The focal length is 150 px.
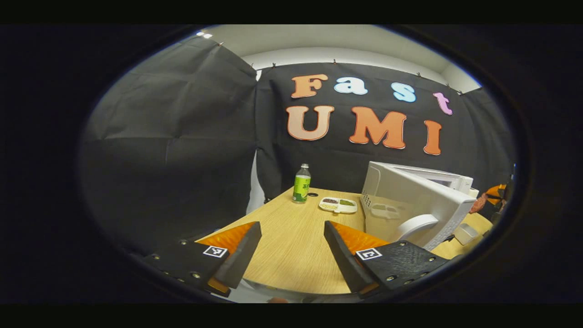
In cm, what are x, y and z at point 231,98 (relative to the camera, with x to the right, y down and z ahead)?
(-42.6, -54.5, 85.8)

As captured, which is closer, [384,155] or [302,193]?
[302,193]

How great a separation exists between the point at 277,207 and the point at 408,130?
91.6 centimetres

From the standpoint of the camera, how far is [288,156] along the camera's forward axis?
1060 mm

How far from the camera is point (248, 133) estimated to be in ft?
3.49

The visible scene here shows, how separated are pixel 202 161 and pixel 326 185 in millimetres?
819

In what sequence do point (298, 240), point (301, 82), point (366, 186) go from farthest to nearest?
1. point (301, 82)
2. point (366, 186)
3. point (298, 240)

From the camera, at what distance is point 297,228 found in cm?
40.3

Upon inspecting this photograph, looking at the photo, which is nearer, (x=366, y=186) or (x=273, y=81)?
(x=366, y=186)

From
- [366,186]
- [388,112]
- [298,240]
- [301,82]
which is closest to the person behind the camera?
[298,240]

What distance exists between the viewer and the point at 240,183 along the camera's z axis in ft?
3.48

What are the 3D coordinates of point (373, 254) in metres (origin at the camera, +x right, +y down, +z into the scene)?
(0.055, 0.067, 0.069)

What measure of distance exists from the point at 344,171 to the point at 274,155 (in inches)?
21.94

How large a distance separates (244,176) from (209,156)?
1.268ft

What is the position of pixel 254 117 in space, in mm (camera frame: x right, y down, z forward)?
(-305, -461, 1117)

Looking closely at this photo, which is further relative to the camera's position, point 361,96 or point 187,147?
point 361,96

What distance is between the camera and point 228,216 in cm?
96.6

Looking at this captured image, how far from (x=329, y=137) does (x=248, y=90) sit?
78.2cm

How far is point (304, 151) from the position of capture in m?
1.00

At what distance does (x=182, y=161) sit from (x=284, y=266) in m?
0.72

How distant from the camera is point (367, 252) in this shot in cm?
7.4

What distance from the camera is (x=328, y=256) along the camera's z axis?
269 millimetres

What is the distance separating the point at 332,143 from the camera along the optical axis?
0.91m
